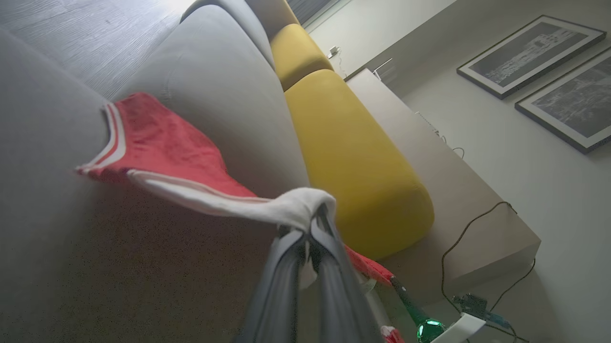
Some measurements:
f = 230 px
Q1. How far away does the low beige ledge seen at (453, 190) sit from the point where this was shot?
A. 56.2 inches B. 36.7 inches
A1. B. 36.7 inches

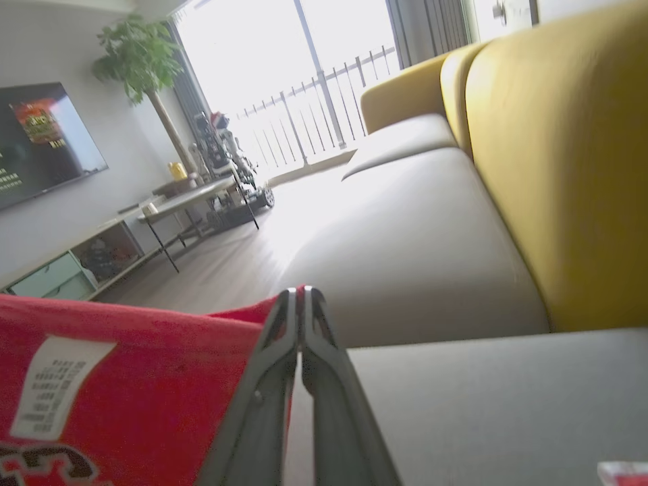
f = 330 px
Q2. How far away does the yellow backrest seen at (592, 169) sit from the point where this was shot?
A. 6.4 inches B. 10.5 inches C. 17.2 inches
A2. C. 17.2 inches

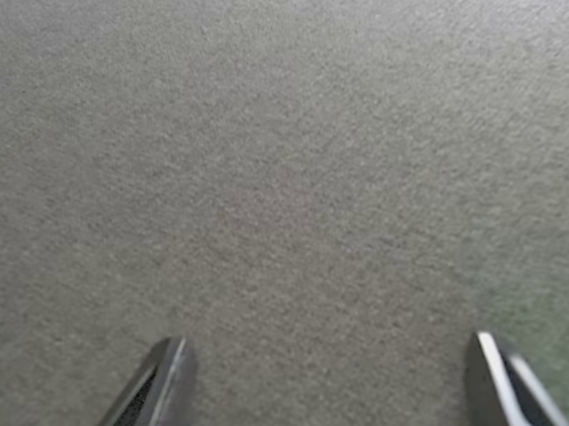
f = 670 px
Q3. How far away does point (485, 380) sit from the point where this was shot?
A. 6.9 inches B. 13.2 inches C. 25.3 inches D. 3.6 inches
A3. D. 3.6 inches

